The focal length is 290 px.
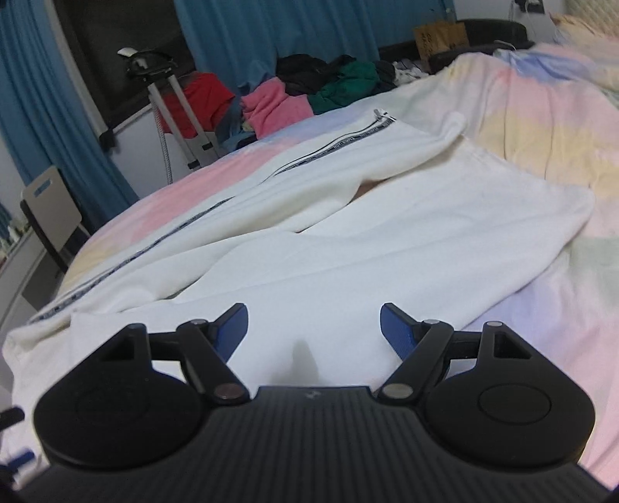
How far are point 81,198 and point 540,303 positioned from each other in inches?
88.11

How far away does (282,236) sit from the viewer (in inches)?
13.65

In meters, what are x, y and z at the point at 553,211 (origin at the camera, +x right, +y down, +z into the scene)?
(0.267, -0.037, 0.239)

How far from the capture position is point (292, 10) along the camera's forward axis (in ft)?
4.14

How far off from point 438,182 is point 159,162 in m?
1.86

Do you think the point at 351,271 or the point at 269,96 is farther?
the point at 269,96

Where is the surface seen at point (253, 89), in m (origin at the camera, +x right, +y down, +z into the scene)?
(-0.339, -0.864, 1.422)

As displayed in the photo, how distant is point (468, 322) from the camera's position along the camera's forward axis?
0.20m

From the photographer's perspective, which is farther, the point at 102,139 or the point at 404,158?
the point at 102,139

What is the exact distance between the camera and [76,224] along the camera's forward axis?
1.20 meters

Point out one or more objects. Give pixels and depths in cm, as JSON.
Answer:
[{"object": "white trousers", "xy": [386, 239], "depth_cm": 30.0}, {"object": "pastel bedsheet", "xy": [541, 127], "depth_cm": 34.8}]

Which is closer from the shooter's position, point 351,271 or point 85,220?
point 351,271

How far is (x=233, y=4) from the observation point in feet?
3.76

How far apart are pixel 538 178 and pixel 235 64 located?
63.94 inches

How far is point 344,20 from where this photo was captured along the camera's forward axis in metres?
1.34

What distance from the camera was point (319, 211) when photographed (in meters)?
0.37

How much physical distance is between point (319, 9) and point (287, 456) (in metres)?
1.89

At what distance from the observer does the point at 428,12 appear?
4.333 feet
